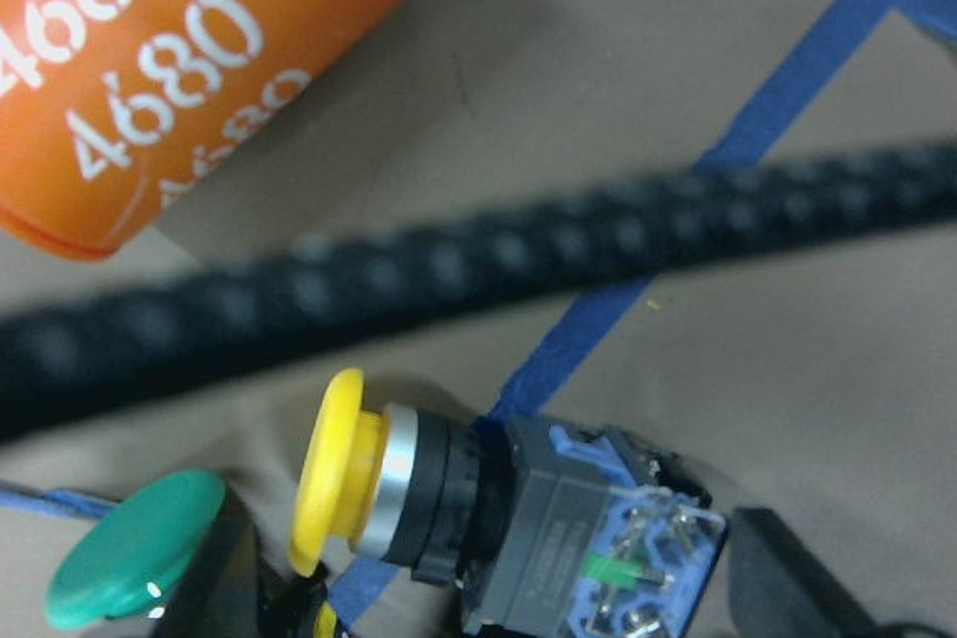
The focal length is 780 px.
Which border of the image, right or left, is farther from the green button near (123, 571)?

right

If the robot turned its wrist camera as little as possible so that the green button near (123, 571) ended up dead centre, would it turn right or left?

left

